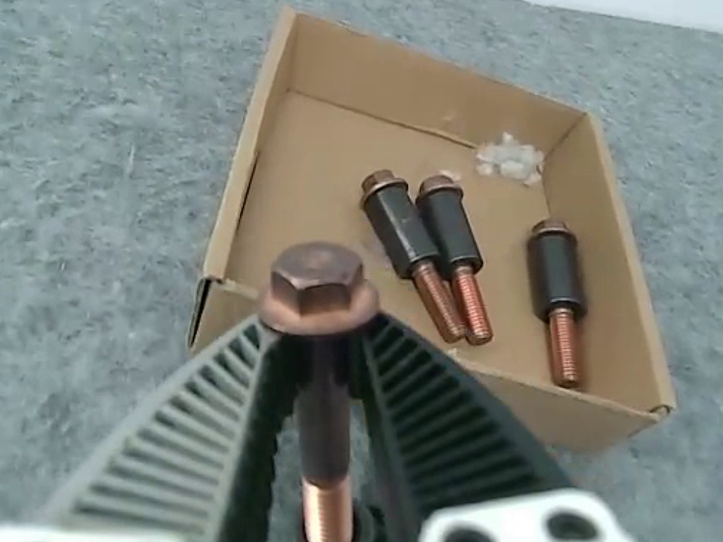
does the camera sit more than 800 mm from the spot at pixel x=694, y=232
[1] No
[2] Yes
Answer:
[1]
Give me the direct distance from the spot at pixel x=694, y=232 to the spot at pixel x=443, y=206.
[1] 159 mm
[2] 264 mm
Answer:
[1]
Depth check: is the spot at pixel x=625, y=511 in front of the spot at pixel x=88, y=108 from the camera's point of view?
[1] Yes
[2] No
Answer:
[1]
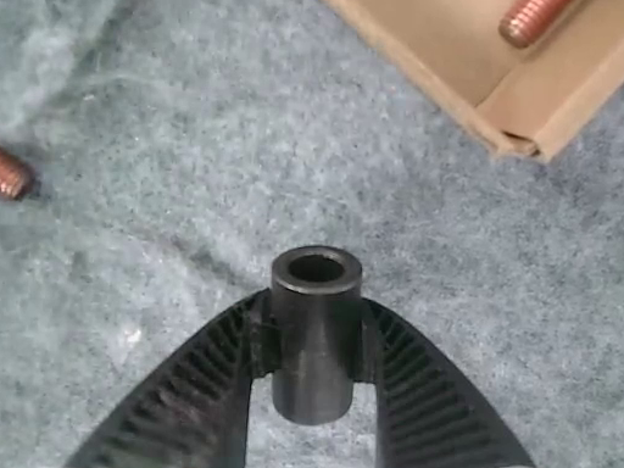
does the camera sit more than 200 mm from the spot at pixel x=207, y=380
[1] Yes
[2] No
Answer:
[2]
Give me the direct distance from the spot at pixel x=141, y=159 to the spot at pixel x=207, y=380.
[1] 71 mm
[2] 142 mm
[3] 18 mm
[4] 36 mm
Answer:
[1]
